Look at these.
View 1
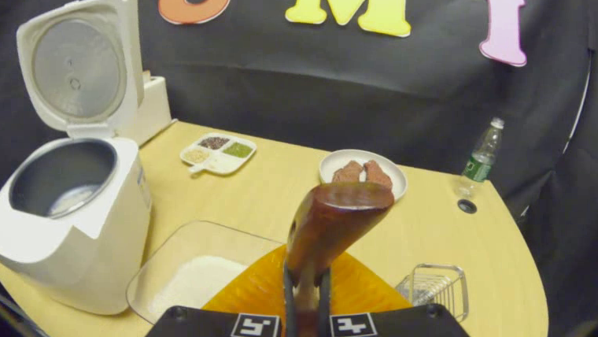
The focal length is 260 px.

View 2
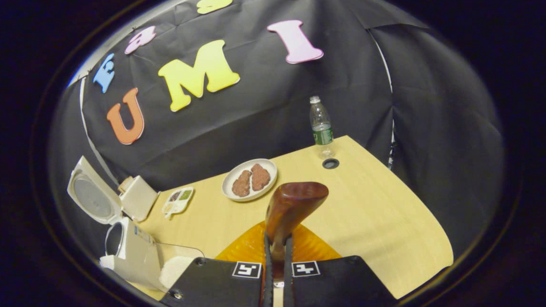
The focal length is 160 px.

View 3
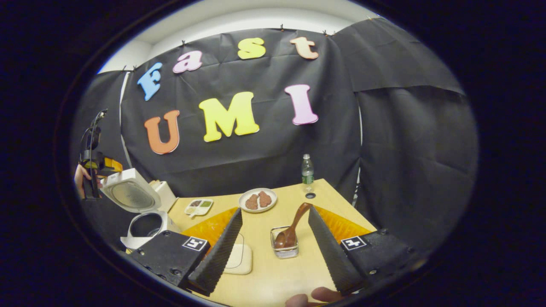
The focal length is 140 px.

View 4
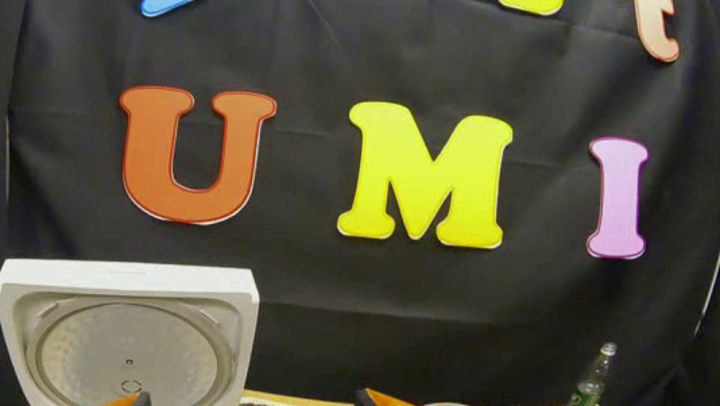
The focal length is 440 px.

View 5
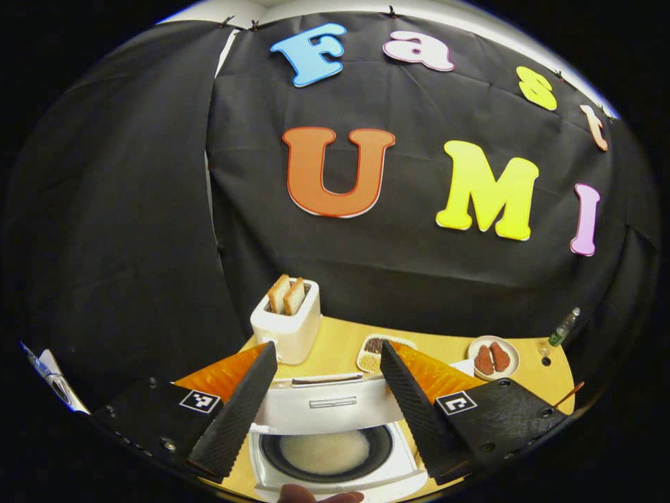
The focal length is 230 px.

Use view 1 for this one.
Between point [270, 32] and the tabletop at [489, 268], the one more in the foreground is the tabletop at [489, 268].
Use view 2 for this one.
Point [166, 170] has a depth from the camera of 26.5 inches.
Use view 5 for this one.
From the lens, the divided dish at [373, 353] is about 20.9 inches away.
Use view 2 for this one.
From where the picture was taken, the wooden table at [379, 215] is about 9.0 inches away.
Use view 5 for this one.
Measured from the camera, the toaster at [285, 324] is 17.0 inches away.
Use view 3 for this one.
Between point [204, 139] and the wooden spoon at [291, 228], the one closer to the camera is the wooden spoon at [291, 228].
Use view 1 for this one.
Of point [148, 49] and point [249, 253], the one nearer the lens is point [249, 253].
